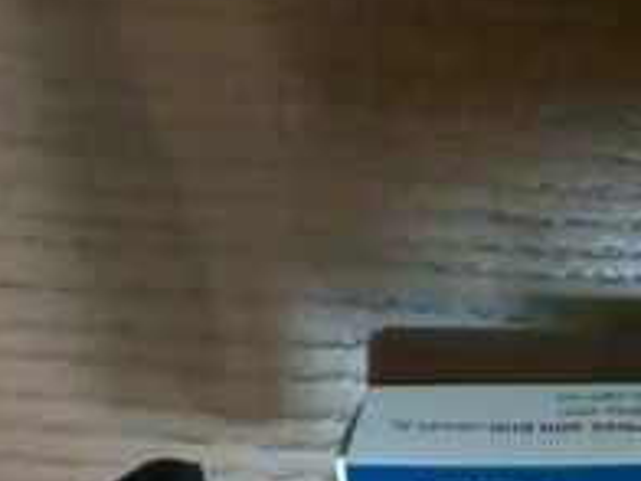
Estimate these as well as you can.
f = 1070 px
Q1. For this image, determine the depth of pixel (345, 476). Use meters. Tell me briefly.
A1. Along the camera's viewing axis, pixel (345, 476) is 0.100 m out.

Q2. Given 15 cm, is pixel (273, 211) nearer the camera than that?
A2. yes

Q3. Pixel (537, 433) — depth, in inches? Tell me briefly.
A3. From the viewpoint of this photo, pixel (537, 433) is 3.9 in away.

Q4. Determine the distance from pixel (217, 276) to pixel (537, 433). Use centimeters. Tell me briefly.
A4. Pixel (537, 433) lies at a distance from pixel (217, 276) of about 3.5 cm.

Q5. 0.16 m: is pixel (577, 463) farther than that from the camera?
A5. no

